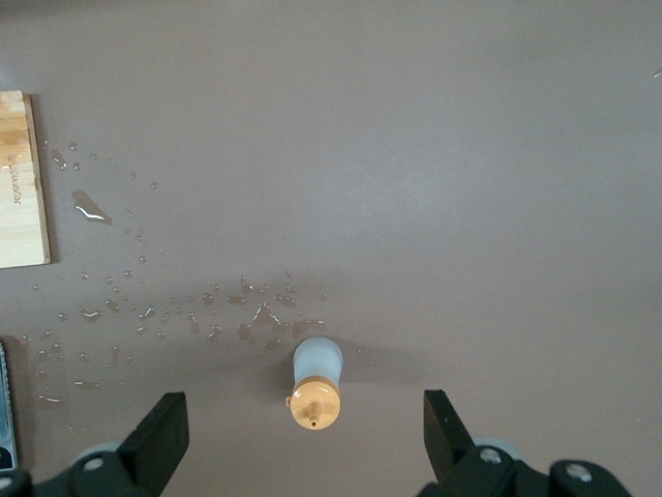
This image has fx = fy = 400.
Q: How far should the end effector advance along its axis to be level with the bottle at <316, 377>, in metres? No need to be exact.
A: About 0.27m
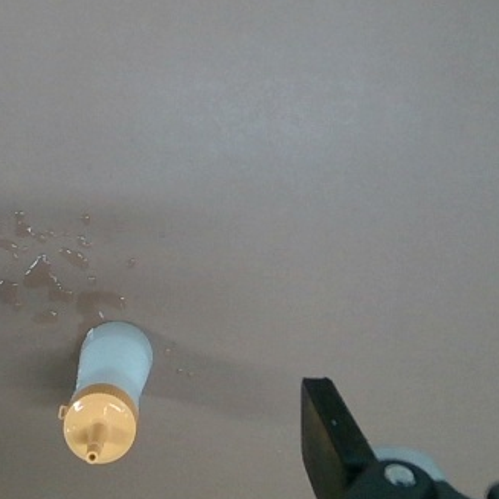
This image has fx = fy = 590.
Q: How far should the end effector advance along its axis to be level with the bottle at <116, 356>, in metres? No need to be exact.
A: About 0.32m
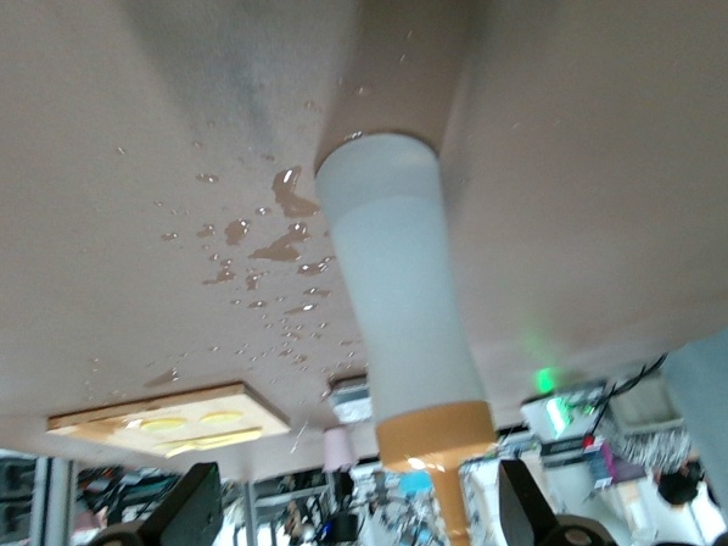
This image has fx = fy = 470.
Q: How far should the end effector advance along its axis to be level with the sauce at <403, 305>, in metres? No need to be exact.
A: About 0.05m
